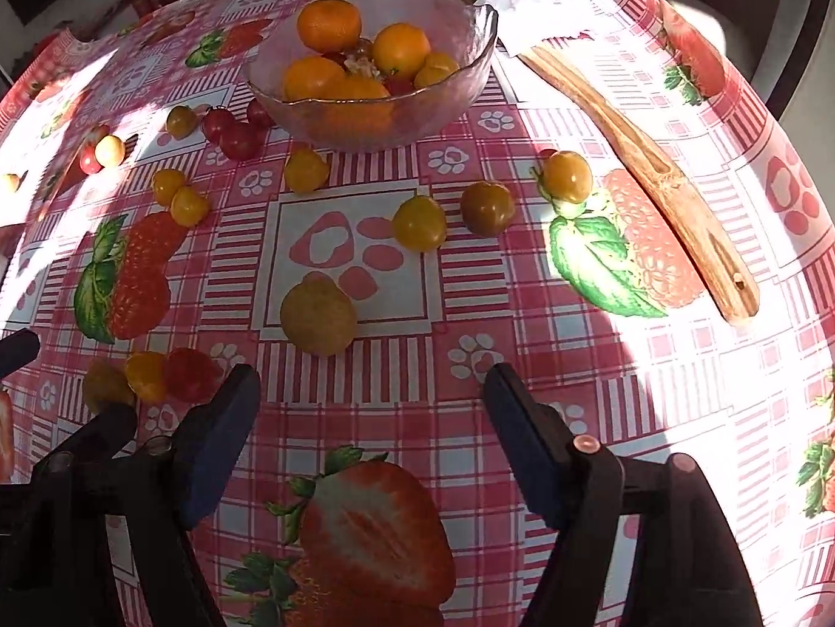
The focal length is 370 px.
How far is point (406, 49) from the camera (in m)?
0.176
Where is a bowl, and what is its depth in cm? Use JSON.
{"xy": [463, 30], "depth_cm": 17.9}
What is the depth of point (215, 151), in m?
0.202
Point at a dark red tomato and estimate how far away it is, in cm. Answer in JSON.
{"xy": [190, 369], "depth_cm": 12.4}
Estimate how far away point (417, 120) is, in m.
0.144
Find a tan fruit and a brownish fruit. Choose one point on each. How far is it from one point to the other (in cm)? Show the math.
Tan fruit: at (318, 318), depth ≈ 12.2 cm
Brownish fruit: at (486, 202), depth ≈ 13.2 cm
Gap in the image plane ≈ 7.3 cm
Depth gap = 13.2 - 12.2 = 1.0 cm
Total distance = √(gap in the image plane² + depth gap²) = √(7.3² + 1.0²) = 7.4 cm
